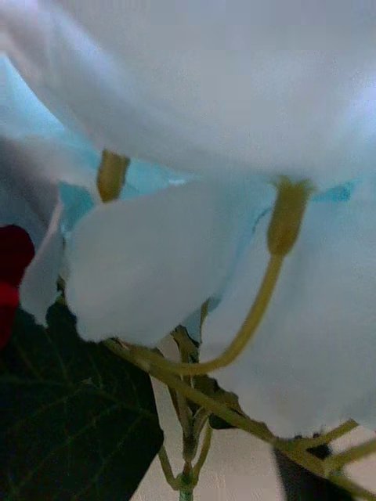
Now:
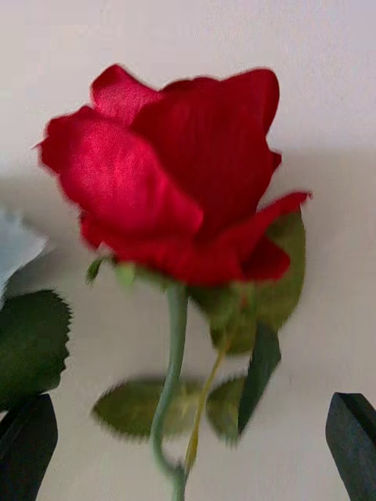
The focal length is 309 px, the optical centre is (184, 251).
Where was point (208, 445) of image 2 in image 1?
out of view
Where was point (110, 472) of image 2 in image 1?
out of view
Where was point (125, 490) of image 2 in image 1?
out of view
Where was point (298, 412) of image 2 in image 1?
out of view
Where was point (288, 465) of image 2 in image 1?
out of view
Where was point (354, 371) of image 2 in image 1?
out of view
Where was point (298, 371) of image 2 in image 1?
out of view
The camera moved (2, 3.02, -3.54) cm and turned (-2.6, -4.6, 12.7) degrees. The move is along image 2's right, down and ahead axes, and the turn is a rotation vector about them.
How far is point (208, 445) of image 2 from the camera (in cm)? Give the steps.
Same point in image 1: out of view, so can't triangulate
Estimated depth ≈ 15.4 cm
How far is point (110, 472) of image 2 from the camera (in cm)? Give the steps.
Same point in image 1: out of view, so can't triangulate
Estimated depth ≈ 15.8 cm
